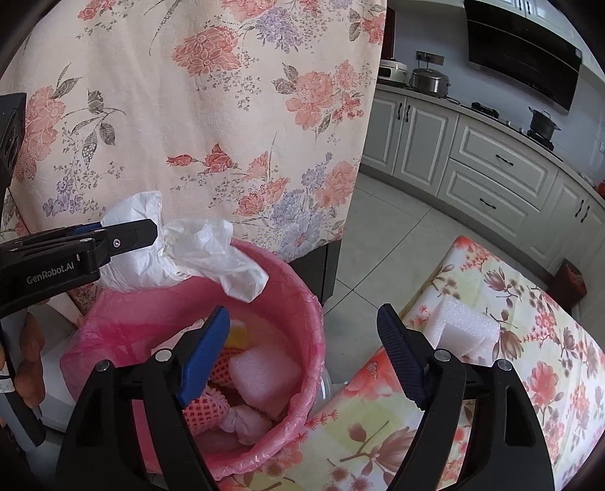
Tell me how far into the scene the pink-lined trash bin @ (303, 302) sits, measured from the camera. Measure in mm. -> 188 mm or so.
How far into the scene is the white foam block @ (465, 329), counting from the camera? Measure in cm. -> Approximately 18.4 cm.
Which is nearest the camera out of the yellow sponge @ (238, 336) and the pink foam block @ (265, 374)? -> Should be the pink foam block.
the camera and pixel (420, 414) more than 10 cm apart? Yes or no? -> yes
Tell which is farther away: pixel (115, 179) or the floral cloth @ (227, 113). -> It's the floral cloth @ (227, 113).
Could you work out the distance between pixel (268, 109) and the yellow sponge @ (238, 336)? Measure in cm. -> I'd say 32.9 cm.
